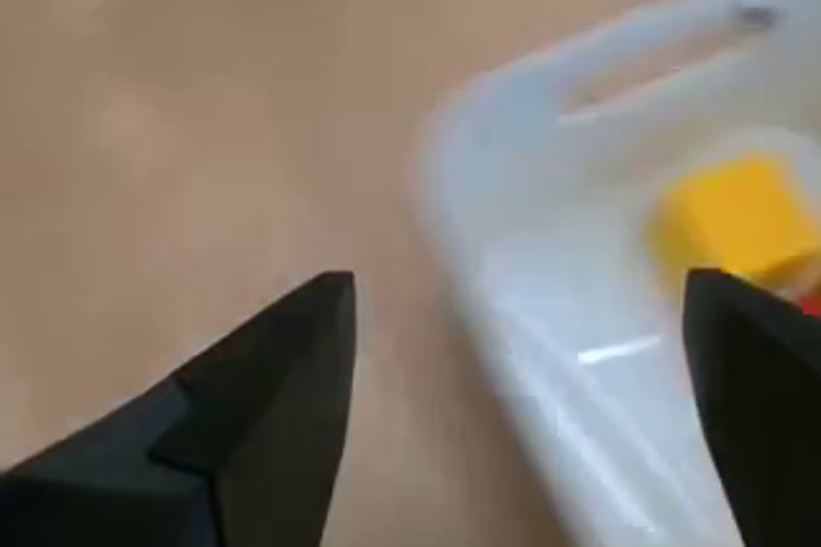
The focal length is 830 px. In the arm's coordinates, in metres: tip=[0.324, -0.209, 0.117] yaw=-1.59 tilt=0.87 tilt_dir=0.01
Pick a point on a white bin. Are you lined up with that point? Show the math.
White bin: pixel (500, 123)
Where the gripper would land if it went straight down: (495, 462)
Offset right in the picture ≈ 0.001 m
Offset up in the picture ≈ 0.056 m
Picture right, in the arm's axes = (cos(yaw), sin(yaw)) = (cos(-1.59), sin(-1.59)) = (-0.019, -1.000)
Picture up, in the arm's axes = (-sin(yaw), cos(yaw)) = (1.000, -0.019)
Move = offset right × picture right + offset up × picture up = 0.001 × (-0.019, -1.000) + 0.056 × (1.000, -0.019) = (0.056, -0.002) m
New position = tip + move = (0.324, -0.209) + (0.056, -0.002) = (0.380, -0.211) m
Distance to move = √(0.056² + (-0.002)²) = 0.056 m
Lined up (within 0.02 m)? 0.056 ≥ 0.02, so no
